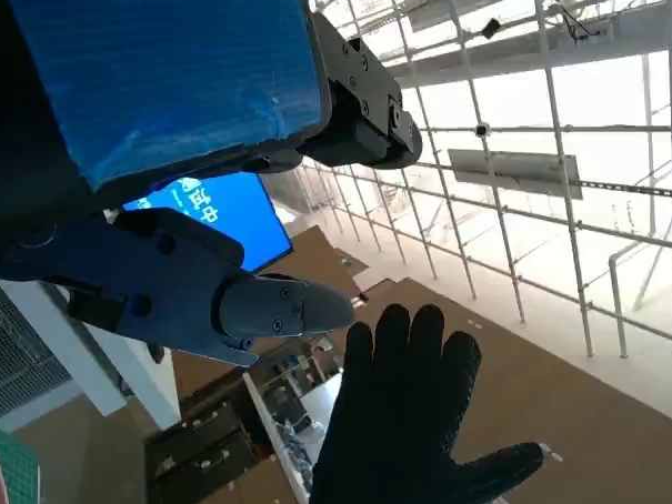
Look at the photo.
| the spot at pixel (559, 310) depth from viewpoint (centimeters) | 329.6 |
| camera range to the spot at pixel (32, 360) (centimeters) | 119.1 |
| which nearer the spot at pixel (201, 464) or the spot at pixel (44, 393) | spot at pixel (44, 393) |
